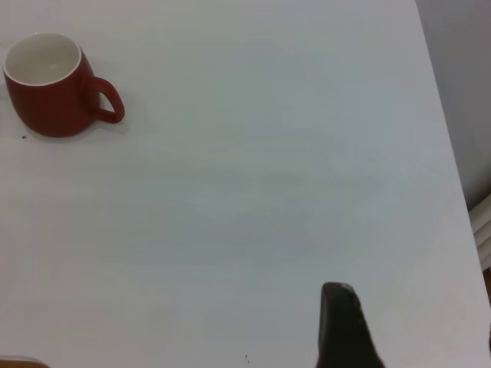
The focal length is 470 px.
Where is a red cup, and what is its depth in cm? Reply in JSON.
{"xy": [51, 92], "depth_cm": 47.9}
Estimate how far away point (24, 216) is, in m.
0.495
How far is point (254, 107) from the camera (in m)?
0.591
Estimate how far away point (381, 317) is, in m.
0.466
